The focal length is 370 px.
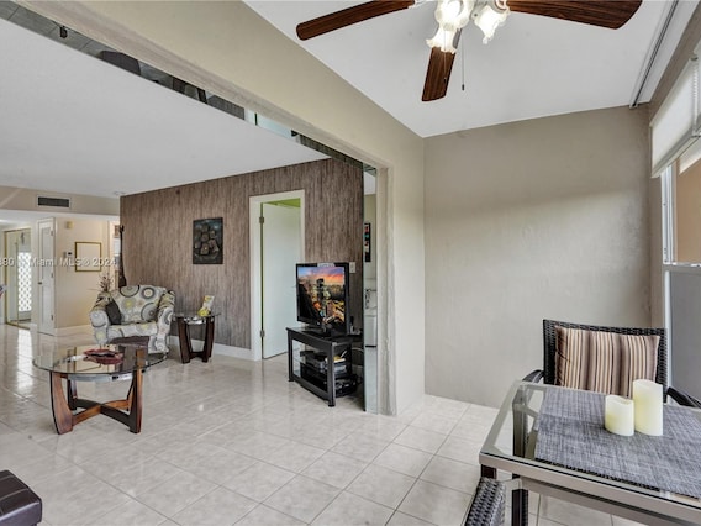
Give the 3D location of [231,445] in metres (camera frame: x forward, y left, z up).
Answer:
(2.67, 0.86, -1.31)

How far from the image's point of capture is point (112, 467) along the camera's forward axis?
2.38 m

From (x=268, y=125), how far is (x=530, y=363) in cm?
279

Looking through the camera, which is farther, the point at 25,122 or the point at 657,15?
the point at 25,122

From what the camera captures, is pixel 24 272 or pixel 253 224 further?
pixel 24 272

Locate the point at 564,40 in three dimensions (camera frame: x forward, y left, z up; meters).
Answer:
(2.02, -1.18, 1.22)

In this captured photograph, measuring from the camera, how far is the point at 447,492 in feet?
6.94

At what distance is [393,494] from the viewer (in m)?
2.10

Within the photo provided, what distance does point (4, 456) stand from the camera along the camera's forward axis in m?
2.52

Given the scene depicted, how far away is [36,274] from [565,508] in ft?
29.1

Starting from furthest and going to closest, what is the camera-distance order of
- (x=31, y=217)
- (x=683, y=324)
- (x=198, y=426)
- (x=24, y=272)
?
(x=24, y=272), (x=31, y=217), (x=198, y=426), (x=683, y=324)

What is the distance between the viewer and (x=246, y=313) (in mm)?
5033

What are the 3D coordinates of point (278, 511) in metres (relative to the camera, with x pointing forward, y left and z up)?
(1.95, 0.38, -1.31)

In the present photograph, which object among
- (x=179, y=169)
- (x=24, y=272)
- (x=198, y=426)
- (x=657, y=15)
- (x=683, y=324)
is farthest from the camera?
(x=24, y=272)

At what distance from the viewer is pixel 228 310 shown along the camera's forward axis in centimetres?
522

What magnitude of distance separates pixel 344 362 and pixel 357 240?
1.30m

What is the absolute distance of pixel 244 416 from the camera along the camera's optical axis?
317 cm

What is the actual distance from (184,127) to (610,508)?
3703mm

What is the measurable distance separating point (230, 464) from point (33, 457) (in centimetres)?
136

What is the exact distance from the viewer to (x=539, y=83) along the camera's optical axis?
2.51 metres

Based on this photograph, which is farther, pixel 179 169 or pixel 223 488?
pixel 179 169

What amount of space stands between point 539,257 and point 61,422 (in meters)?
4.03

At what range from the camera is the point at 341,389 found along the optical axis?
361 centimetres
